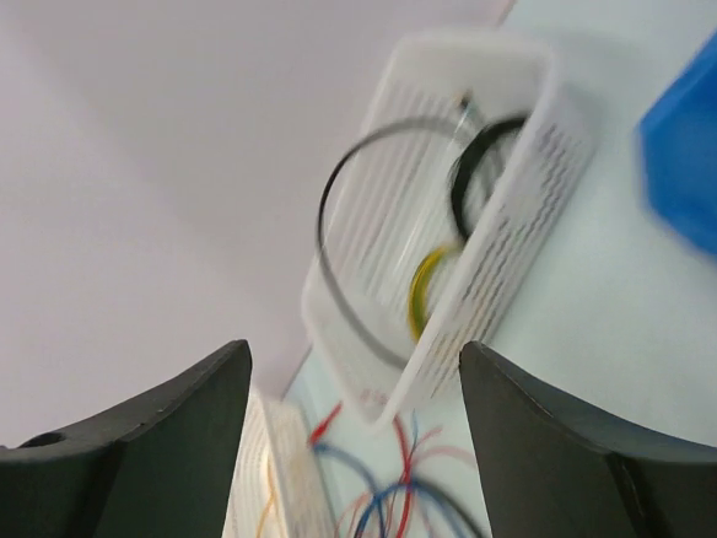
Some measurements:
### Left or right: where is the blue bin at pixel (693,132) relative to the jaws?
Right

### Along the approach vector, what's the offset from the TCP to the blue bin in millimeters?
140 millimeters

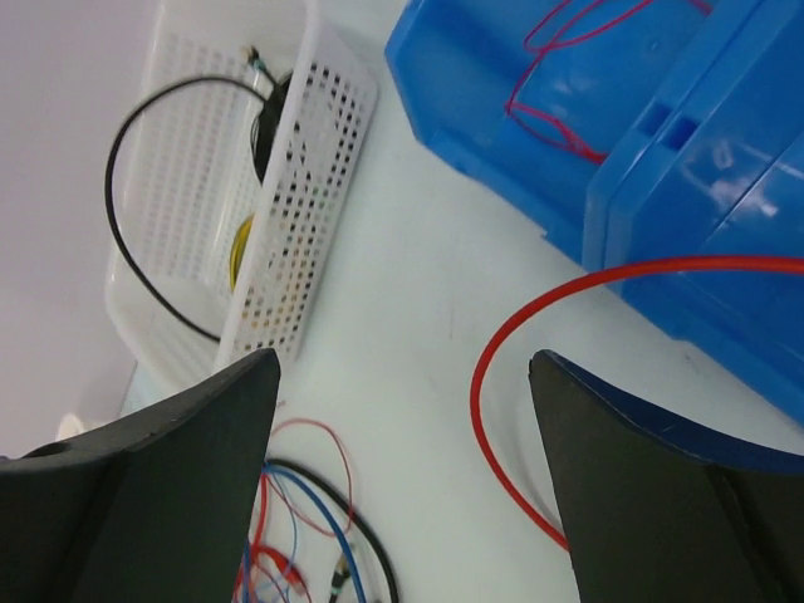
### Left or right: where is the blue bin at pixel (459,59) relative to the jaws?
Right

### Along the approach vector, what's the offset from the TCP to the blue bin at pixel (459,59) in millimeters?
205 millimeters

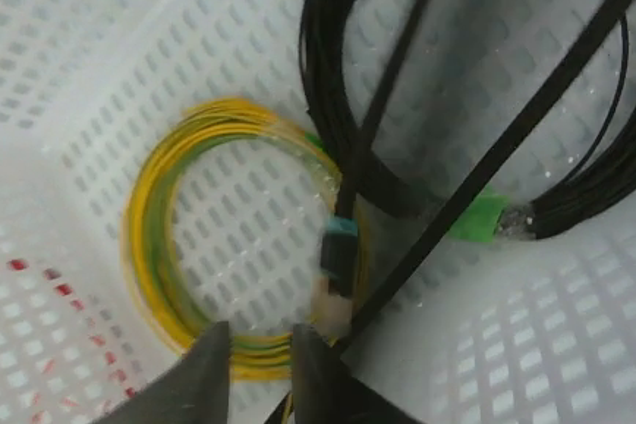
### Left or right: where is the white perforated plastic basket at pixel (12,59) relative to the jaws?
Left

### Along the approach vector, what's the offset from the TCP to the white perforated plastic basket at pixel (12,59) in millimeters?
157 millimeters

